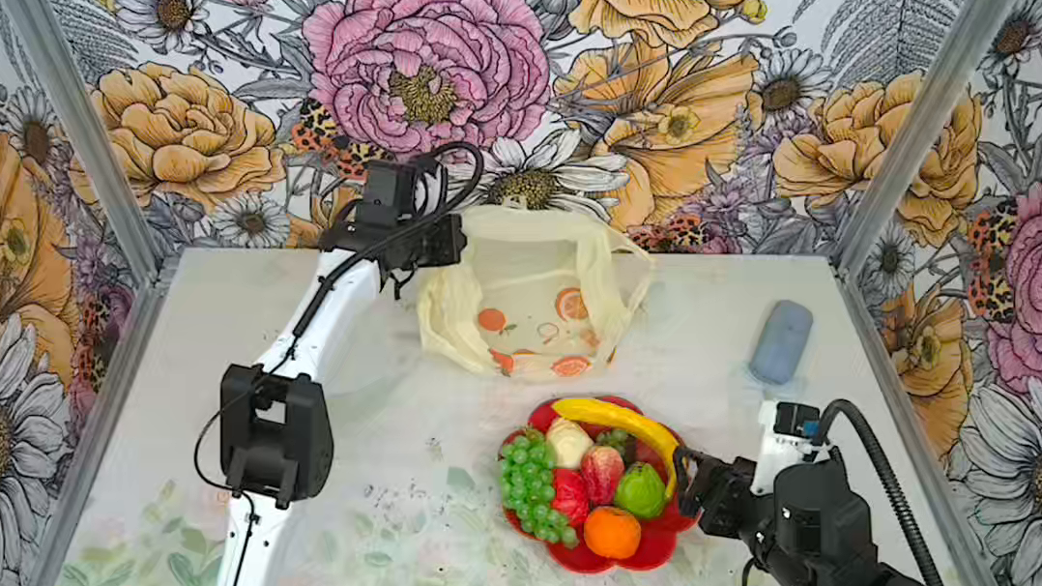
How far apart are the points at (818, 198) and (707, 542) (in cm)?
61.0
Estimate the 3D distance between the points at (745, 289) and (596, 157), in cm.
34.7
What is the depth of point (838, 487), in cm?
58.4
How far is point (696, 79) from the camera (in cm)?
102.6
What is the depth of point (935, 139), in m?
1.054
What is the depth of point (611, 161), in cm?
112.8
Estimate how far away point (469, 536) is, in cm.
93.1
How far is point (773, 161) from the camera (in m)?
1.130
